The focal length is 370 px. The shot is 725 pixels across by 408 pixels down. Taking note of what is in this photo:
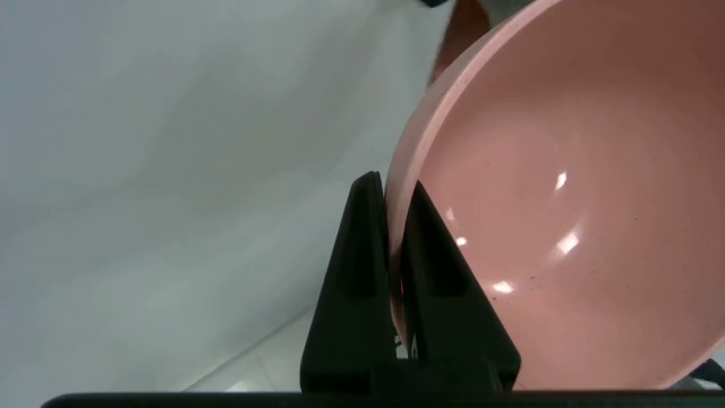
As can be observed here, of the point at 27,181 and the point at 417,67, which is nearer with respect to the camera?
the point at 27,181

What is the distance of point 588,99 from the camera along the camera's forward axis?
0.151m

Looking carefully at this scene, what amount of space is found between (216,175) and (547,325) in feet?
0.588

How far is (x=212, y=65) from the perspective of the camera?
146 millimetres

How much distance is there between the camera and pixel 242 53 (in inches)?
5.95

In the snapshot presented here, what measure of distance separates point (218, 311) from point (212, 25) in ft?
0.855

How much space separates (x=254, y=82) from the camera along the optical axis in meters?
0.166

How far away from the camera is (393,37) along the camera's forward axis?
20.3 cm

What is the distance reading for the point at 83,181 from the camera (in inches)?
5.84

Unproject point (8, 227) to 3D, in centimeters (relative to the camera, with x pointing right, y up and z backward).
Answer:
(-13.8, -0.7, -14.3)

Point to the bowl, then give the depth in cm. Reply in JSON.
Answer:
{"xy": [566, 215], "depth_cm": 17.4}

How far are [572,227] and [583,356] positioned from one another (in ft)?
0.190

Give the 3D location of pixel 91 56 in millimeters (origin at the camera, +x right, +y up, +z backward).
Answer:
(-86, 49, -116)

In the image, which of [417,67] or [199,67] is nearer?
[199,67]

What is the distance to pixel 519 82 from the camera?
14.2 cm

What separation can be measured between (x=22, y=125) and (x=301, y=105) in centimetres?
11.5

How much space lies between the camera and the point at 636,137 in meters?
0.156
